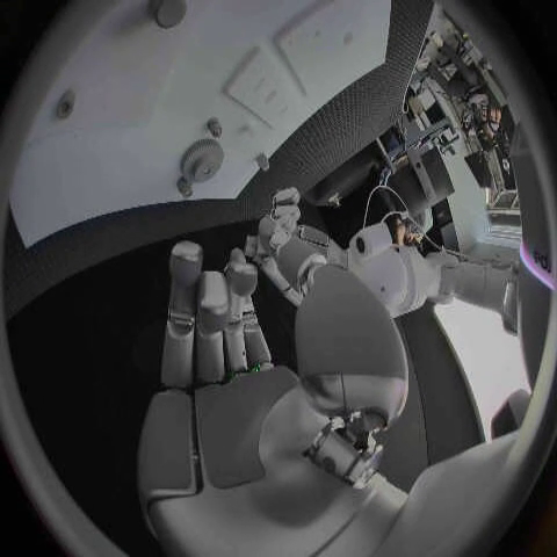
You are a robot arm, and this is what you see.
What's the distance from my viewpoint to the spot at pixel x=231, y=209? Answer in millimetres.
406 mm

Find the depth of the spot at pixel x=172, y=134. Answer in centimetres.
12 cm

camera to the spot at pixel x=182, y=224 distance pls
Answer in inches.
12 in

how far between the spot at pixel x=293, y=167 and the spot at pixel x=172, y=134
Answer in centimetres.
34 cm

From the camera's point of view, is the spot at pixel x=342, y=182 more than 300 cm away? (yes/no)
no

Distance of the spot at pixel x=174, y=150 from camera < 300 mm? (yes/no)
yes

